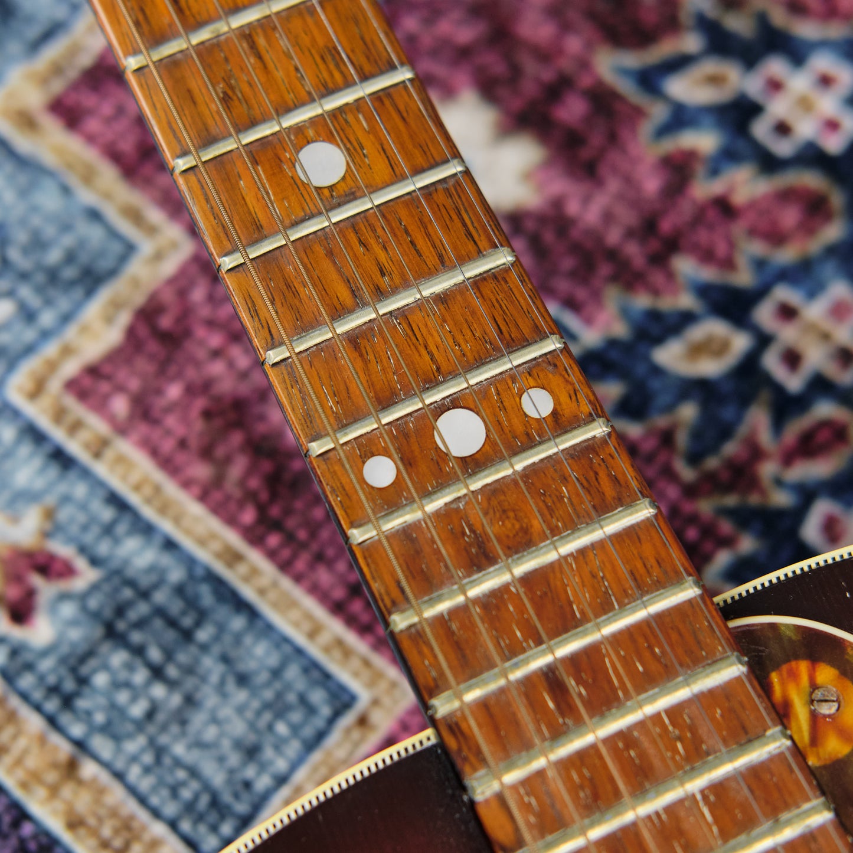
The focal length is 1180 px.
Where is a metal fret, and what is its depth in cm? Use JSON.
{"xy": [605, 726], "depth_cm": 20.8}
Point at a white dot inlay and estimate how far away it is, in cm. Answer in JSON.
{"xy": [460, 432], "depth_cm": 21.6}
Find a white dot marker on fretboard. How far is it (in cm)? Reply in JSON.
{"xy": [321, 164], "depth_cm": 22.3}
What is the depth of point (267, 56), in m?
0.225
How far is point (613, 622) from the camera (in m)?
0.212
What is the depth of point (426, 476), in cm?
21.5
